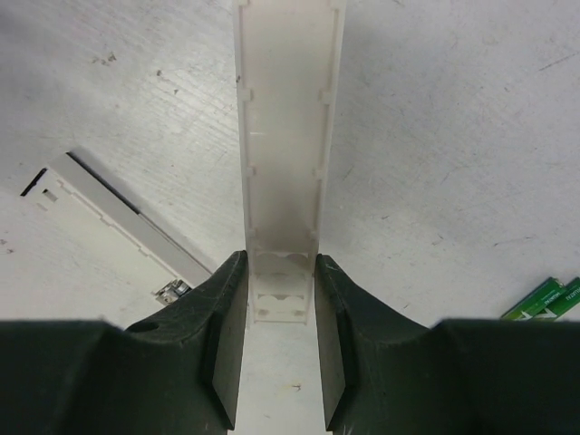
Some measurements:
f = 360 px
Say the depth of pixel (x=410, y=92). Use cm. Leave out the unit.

17.4

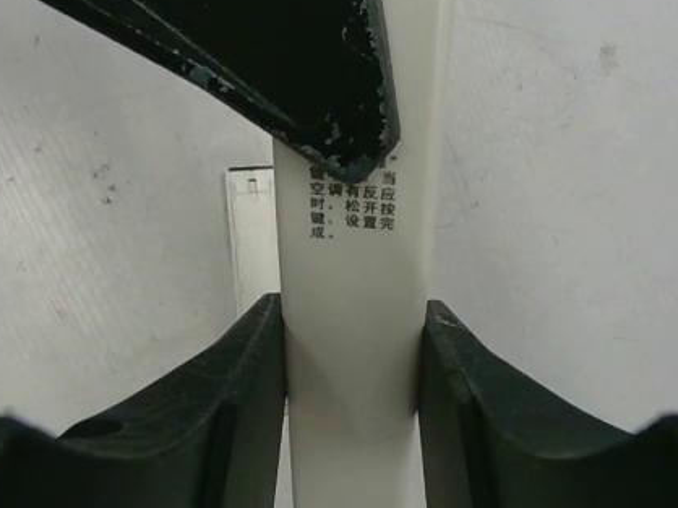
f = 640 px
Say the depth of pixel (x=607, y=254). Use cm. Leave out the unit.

41.1

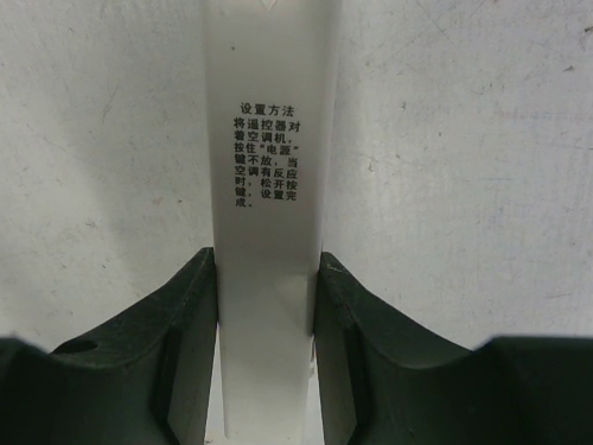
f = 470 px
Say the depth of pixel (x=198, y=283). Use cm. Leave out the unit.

11.2

